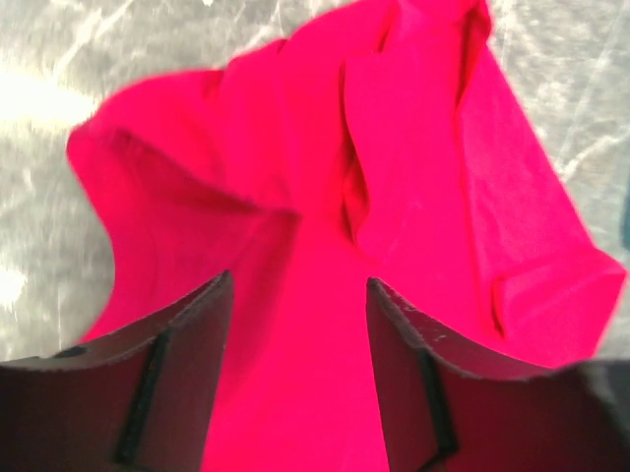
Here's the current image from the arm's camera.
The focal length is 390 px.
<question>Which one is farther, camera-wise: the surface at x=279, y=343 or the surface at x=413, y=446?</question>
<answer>I'd go with the surface at x=279, y=343.</answer>
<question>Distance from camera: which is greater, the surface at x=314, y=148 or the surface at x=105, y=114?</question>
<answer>The surface at x=314, y=148 sits farther back.</answer>
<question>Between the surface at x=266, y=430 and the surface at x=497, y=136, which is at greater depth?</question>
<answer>The surface at x=497, y=136.</answer>
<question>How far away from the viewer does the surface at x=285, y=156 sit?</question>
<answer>The depth is 0.22 meters.</answer>
